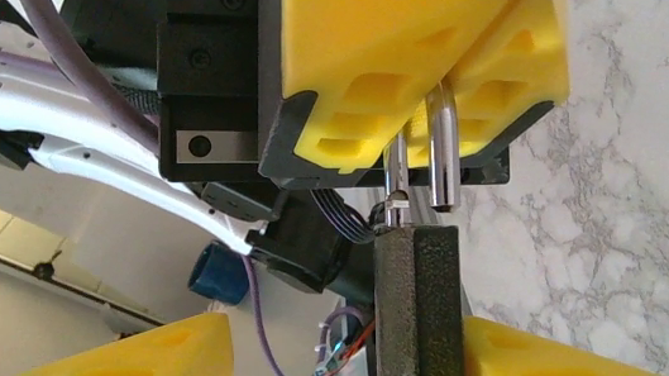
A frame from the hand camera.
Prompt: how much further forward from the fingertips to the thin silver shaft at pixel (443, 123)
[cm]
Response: 0.7 cm

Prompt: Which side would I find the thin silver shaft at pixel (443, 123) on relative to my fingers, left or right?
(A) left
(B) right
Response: B

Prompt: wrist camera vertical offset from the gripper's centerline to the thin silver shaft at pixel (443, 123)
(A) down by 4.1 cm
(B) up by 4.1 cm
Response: B

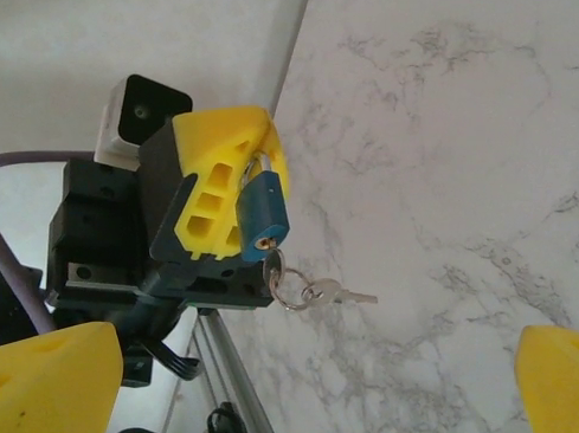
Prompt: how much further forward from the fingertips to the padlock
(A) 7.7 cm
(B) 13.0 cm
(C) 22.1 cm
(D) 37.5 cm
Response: A

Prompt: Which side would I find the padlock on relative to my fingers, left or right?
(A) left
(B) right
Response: A

